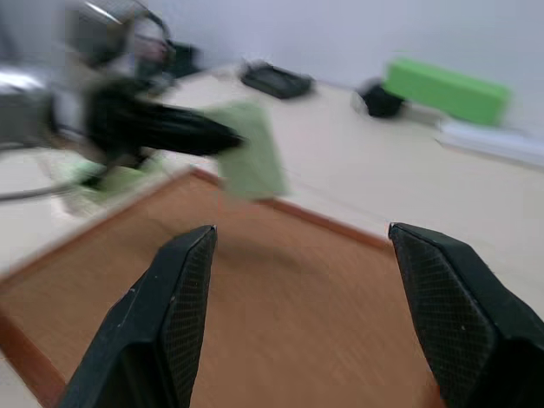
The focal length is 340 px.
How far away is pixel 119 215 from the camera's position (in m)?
0.394

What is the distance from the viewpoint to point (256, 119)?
26.3 cm

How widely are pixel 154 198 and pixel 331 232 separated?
0.218 m

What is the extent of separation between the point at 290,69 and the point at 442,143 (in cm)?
45.5

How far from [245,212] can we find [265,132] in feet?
0.472

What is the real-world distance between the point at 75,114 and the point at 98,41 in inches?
2.07

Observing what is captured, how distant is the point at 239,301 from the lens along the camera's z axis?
0.293 metres

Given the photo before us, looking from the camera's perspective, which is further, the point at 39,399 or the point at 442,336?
the point at 39,399

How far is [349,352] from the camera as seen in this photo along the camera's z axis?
10.01 inches

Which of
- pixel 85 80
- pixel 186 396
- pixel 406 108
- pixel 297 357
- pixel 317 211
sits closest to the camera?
pixel 186 396

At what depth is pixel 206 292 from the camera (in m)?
0.091

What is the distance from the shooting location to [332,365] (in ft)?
0.809

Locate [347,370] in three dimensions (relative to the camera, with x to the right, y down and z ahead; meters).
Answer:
(0.054, 0.119, 0.244)

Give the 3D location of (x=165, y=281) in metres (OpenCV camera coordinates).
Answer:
(-0.021, 0.016, 0.068)

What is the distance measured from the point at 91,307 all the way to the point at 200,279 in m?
0.255

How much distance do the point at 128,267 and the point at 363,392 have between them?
0.231m

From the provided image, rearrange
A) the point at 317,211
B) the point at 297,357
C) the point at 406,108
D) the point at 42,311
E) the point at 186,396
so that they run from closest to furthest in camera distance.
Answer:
the point at 186,396 < the point at 297,357 < the point at 42,311 < the point at 317,211 < the point at 406,108

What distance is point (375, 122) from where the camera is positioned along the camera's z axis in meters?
0.601

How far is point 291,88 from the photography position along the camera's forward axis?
72.3 centimetres

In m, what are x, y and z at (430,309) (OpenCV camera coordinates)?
(0.036, 0.024, 0.078)

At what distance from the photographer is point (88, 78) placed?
0.224 meters

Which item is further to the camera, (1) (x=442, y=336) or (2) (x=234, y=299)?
(2) (x=234, y=299)

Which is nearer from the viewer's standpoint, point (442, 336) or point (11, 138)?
point (442, 336)
